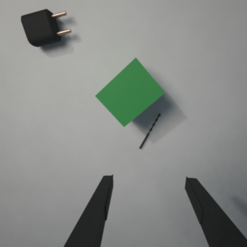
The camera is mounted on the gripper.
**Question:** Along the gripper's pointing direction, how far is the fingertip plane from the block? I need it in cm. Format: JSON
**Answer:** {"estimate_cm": 8.3}

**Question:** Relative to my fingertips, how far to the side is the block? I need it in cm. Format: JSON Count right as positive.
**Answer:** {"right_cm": -1.6}

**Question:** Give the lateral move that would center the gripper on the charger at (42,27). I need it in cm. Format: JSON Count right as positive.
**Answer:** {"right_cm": -11.7}

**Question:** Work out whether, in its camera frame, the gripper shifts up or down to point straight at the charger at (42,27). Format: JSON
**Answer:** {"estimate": "up"}

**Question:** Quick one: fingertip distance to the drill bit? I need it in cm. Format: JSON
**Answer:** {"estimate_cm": 13.0}

